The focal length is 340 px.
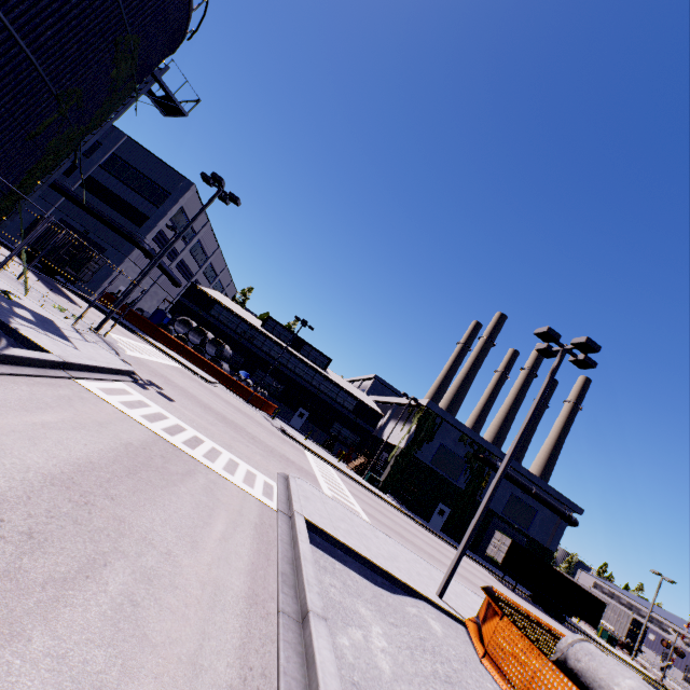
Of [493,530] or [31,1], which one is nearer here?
[31,1]

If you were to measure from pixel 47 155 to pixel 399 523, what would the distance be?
26263mm

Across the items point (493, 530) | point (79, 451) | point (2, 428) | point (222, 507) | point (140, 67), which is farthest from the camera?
point (493, 530)

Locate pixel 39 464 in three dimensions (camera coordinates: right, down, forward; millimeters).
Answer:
(-4402, 1716, 4969)

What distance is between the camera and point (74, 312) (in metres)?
18.9

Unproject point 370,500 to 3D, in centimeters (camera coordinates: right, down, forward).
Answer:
(185, 1140, 2525)

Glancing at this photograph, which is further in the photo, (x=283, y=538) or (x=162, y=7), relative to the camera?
(x=162, y=7)

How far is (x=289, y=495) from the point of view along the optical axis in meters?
11.5

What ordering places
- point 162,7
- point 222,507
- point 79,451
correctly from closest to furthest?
point 79,451
point 222,507
point 162,7

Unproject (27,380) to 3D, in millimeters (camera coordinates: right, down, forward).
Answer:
(-6755, 745, 7340)

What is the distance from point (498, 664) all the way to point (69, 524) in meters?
9.45

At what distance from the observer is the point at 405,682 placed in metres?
6.14

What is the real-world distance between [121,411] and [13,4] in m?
9.86

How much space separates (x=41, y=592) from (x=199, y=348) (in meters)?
36.3

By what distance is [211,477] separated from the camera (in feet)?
29.4

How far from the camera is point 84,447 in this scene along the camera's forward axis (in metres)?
6.21

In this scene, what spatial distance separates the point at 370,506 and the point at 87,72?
24354 mm

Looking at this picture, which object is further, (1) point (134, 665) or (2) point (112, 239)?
(2) point (112, 239)

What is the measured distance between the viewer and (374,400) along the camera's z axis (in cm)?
5603

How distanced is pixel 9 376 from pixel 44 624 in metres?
6.01

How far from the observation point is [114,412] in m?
8.85

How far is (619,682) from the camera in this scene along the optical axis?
23.1 ft

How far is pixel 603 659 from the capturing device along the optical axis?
25.0 feet
